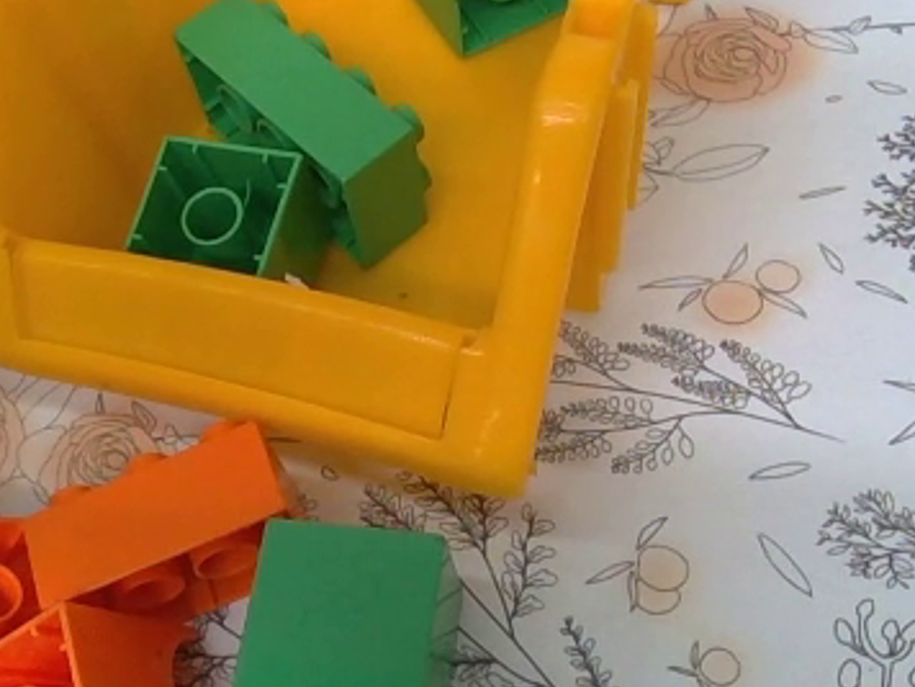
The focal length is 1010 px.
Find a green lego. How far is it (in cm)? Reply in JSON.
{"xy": [271, 86], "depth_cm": 21.4}
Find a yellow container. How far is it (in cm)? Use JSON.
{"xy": [412, 361], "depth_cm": 17.2}
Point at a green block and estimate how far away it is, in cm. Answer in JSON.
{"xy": [355, 605], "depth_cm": 16.6}
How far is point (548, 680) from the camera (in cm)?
18.5
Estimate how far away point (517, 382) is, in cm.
16.3
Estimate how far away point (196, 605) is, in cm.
20.1
